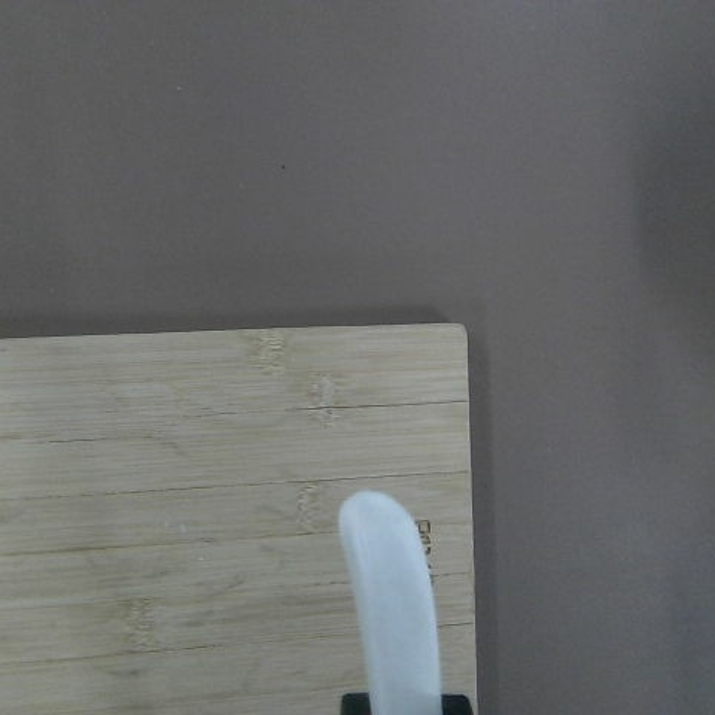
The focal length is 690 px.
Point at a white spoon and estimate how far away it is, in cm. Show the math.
Position in the image: (377, 529)
Opposite edges: (357, 610), (432, 597)
Apparent size = √((432 - 357)² + (610 - 597)²) = 76 px
Actual size ≈ 1.7 cm
Distance from the camera = focal length · actual size / apparent size = 690 · 1.7 / 76 = 15.4 cm
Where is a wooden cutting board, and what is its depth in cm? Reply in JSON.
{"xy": [109, 507], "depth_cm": 28.2}
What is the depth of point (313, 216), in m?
0.300
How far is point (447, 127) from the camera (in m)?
0.305
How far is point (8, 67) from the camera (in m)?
0.281
